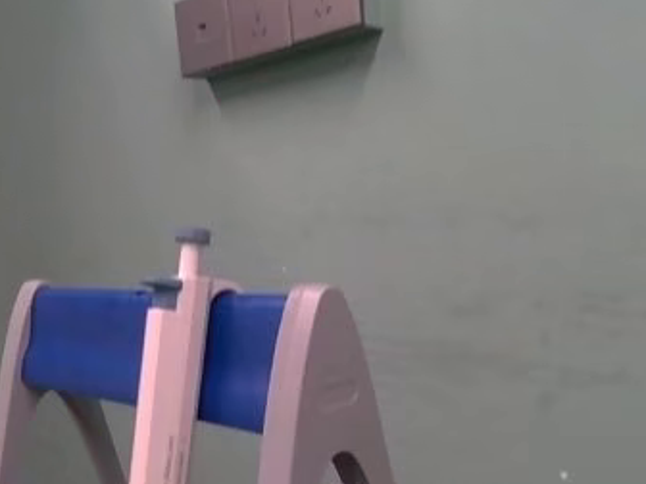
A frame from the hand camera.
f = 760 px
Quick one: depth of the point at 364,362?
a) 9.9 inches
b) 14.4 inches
b

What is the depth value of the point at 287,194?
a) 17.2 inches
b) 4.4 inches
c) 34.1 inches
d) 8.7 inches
c

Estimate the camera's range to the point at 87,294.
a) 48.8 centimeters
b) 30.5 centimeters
a

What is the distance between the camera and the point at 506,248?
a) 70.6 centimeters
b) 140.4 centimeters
a

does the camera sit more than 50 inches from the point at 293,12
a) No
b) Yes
a

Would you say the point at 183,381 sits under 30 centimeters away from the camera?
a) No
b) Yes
a

